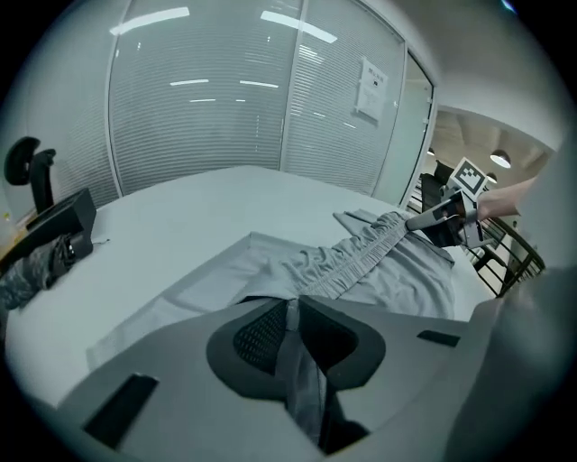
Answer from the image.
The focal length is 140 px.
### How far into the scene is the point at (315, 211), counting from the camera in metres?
0.293

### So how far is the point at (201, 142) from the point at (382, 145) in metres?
1.511

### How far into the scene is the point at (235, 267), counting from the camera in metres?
0.141

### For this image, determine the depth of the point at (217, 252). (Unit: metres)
0.160

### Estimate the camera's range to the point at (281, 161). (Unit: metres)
0.827

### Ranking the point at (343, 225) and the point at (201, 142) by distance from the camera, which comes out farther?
point at (201, 142)

